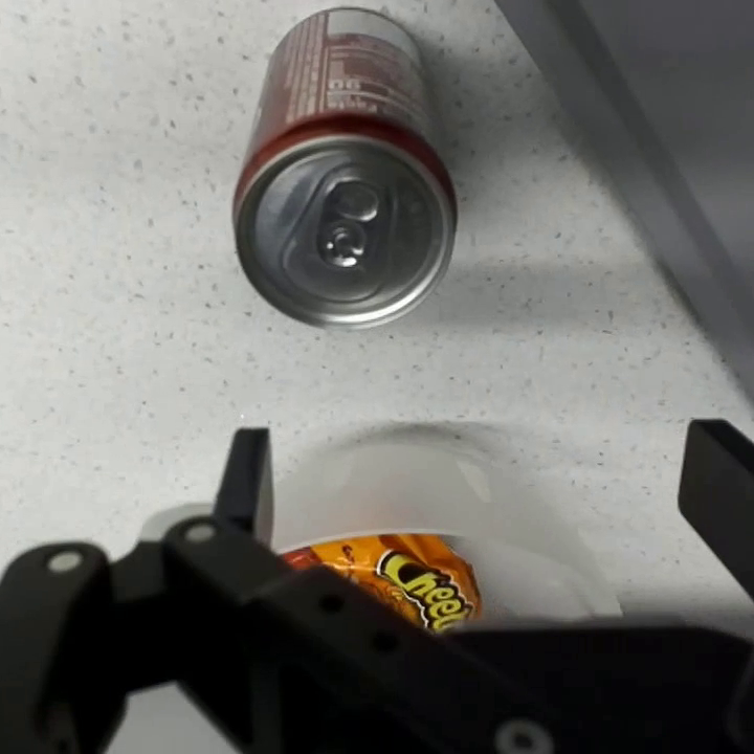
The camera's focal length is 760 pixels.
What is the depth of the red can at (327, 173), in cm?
17.7
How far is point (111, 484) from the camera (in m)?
0.401
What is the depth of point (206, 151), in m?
0.282
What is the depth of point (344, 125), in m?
0.171
